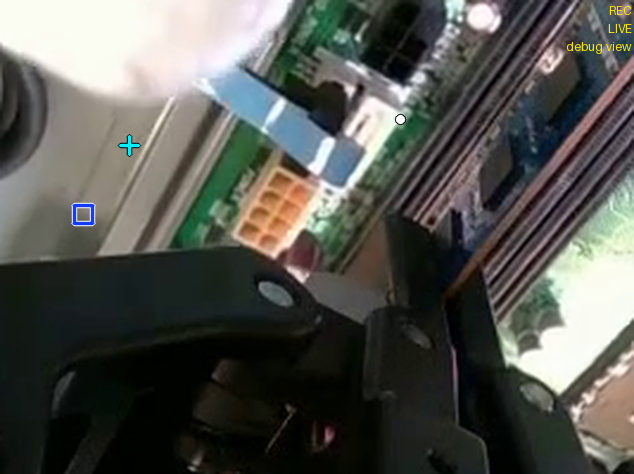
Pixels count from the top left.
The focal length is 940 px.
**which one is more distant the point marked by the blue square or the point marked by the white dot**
point marked by the blue square

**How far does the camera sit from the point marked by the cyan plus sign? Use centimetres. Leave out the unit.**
20.5

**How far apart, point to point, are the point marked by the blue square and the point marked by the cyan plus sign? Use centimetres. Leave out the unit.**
2.1

